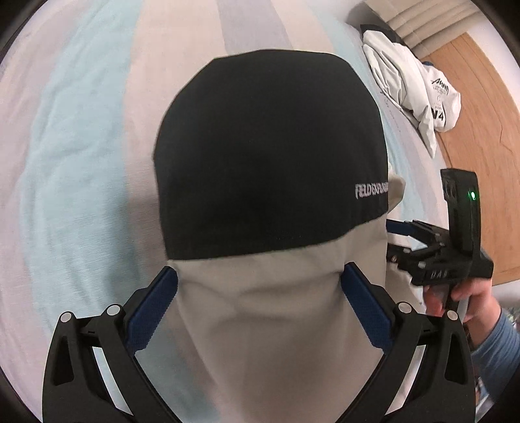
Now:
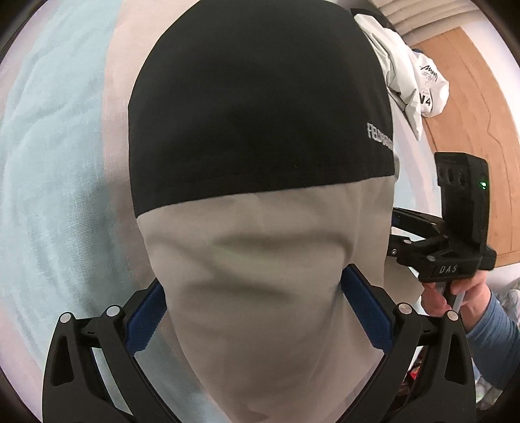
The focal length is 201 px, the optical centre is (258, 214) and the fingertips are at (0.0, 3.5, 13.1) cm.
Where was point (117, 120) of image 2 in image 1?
[142, 164]
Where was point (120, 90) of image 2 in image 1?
[141, 135]
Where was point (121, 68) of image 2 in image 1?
[140, 112]
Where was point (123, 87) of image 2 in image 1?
[143, 132]
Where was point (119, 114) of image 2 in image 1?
[142, 158]
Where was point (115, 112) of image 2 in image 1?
[138, 156]
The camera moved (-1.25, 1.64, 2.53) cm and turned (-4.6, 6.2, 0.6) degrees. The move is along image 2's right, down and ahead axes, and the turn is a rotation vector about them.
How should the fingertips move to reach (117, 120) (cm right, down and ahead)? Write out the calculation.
Same point in image 1: (142, 164)
Lens distortion: too large to triangulate
Estimated depth ≈ 11.3 cm
Right of the camera ≈ -10.7 cm
Down from the camera ≈ -7.2 cm
Offset = (right, down, depth) - fingertips = (-10.7, -7.2, 11.3) - (0.0, 3.5, 13.1) = (-10.7, -10.7, -1.8) cm
Between the fingers? no
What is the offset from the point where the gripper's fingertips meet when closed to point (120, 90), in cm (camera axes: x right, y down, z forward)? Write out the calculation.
Same point in image 1: (141, 135)
Lens distortion: too large to triangulate
Estimated depth ≈ 11.4 cm
Right of the camera ≈ -11.5 cm
Down from the camera ≈ -10.3 cm
Offset = (right, down, depth) - fingertips = (-11.5, -10.3, 11.4) - (0.0, 3.5, 13.1) = (-11.5, -13.8, -1.7) cm
Between the fingers? no
